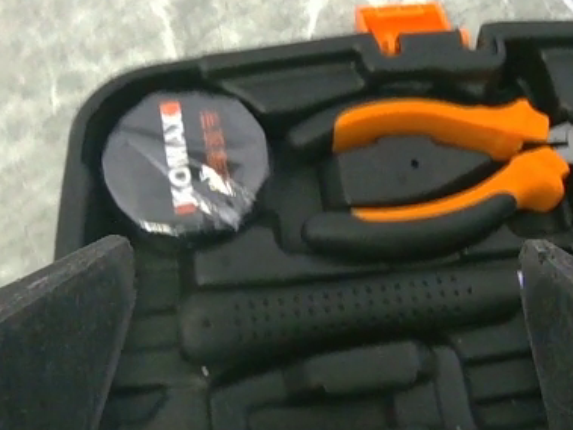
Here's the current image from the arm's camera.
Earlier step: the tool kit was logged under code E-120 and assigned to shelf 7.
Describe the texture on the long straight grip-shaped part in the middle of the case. It has rows of small dots along its surface.
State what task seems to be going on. Picking or placing tools in a tool case.
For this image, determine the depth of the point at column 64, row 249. Maybe 7.7 inches.
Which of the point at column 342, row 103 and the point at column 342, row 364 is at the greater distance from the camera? The point at column 342, row 103 is further.
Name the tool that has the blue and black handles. No blue handles; the pliers' are orange and black.
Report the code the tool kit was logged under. The tool kit was logged under code E-120.
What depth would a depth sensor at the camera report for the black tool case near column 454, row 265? Somewhere near 8.3 inches.
